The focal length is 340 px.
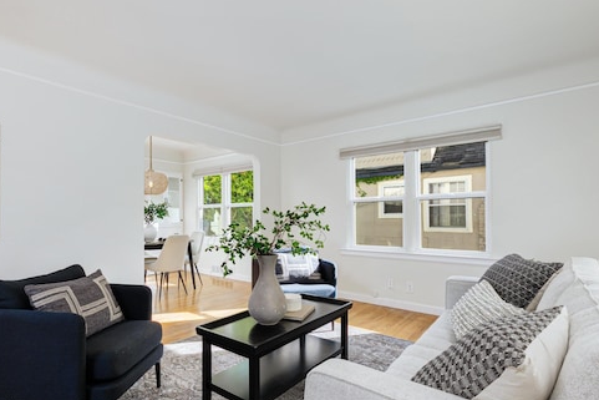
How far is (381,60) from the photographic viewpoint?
3.08 metres

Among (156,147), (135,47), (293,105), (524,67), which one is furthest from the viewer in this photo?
(156,147)

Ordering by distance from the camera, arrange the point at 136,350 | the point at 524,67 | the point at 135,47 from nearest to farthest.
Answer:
the point at 136,350 → the point at 135,47 → the point at 524,67

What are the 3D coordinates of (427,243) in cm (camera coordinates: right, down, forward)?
(145, 51, 412)

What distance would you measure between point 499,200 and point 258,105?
2760 mm

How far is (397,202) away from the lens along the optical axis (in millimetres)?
4333

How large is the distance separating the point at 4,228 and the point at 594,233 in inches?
190

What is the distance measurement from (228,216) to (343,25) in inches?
175

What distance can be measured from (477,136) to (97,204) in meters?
3.77

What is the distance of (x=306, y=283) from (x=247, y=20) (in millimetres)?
2362

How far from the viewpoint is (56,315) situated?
1.49 metres

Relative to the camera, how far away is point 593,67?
10.8 ft

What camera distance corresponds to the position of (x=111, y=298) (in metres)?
2.01

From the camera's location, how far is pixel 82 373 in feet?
4.86

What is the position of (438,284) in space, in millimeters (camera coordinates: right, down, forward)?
(1505, 938, 3931)

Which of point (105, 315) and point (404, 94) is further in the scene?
point (404, 94)

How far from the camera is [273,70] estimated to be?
316cm

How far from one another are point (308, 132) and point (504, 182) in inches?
97.4

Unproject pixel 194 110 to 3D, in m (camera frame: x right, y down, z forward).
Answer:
(-1.22, -1.03, 3.89)

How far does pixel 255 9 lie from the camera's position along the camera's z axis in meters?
2.22

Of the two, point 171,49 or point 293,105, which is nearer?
point 171,49

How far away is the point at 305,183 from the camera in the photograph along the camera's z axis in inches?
196
